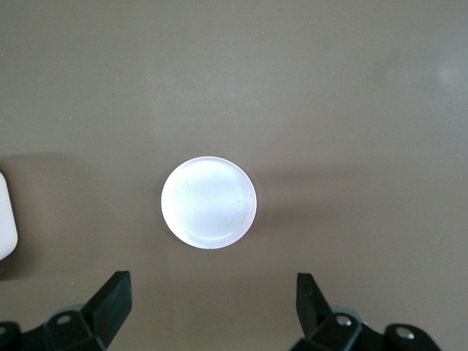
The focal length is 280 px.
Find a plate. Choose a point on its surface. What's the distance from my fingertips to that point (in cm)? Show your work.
Where the fingertips would meet: pixel (217, 279), depth: about 16.4 cm
Plate: pixel (208, 197), depth: about 56.3 cm
Ahead = object depth - fingertip depth = 56.3 - 16.4 = 39.9 cm
Right of the fingertips: about -4.3 cm
Down from the fingertips: about -1.8 cm
Straight-line distance = sqrt(ahead^2 + right^2 + down^2) = sqrt(39.9^2 + (-4.3)^2 + (-1.8)^2) = 40.2 cm
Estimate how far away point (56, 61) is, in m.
0.525
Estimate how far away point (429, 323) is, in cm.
60.5
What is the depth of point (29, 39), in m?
0.520
